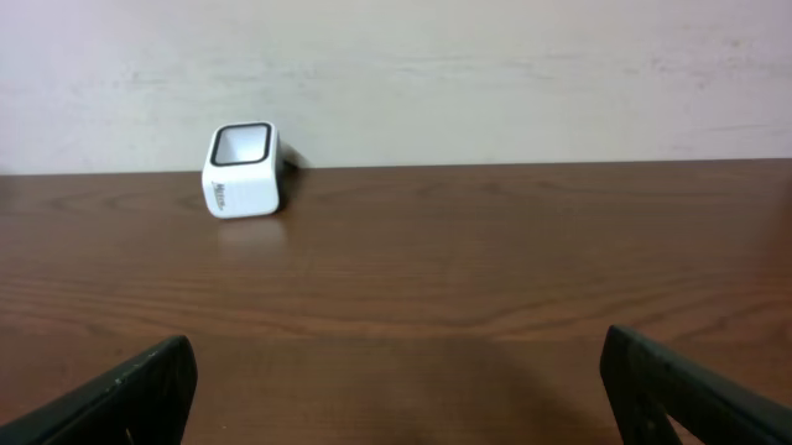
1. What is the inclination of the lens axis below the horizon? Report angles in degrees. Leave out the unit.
31
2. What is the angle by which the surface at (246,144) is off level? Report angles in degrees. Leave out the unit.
26
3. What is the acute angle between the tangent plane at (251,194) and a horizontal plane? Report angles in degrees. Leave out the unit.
89
